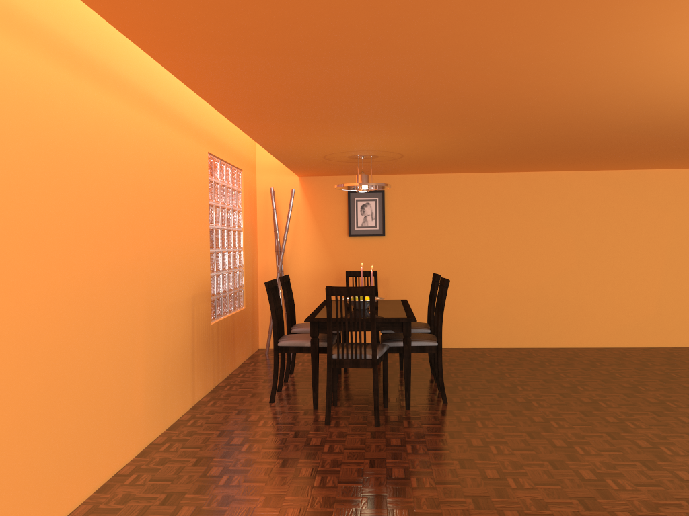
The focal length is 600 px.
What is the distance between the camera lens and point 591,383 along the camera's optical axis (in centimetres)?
435

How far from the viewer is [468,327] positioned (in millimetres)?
5856

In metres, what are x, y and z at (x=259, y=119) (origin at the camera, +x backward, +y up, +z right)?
(-3.21, 0.74, -0.46)

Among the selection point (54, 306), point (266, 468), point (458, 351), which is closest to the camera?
point (54, 306)

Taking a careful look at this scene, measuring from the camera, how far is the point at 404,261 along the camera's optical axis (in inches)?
231

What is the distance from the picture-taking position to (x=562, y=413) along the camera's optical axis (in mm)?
3595

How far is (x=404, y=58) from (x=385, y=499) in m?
1.73

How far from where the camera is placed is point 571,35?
6.41 feet

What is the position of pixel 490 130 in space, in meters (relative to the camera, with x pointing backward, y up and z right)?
(-3.58, 0.77, 0.88)

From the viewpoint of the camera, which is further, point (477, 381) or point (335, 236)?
point (335, 236)

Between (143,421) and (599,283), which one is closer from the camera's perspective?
(143,421)

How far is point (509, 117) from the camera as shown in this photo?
3.22 m

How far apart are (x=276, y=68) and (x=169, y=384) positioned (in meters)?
2.01

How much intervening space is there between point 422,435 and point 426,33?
2.14m

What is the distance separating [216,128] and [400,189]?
2.05m

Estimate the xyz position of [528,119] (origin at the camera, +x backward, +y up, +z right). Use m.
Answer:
(-3.28, 0.76, 1.01)

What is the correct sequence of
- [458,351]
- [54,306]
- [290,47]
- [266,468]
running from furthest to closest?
1. [458,351]
2. [266,468]
3. [54,306]
4. [290,47]

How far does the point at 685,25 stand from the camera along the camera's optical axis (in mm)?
1871

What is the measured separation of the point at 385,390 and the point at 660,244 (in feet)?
11.6

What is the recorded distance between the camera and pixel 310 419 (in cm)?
354

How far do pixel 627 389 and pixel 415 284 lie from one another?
2.24m

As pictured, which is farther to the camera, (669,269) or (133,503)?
(669,269)

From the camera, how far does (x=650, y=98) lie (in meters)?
2.84
